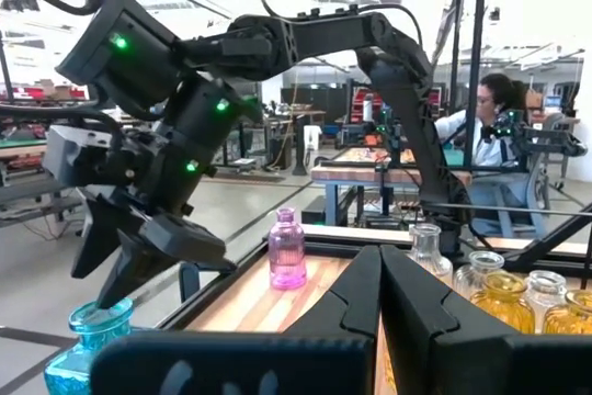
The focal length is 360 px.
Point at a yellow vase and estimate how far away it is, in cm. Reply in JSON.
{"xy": [499, 301], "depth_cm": 29.3}
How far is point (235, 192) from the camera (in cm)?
482.0
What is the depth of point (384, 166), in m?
1.769
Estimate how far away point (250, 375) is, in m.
0.036
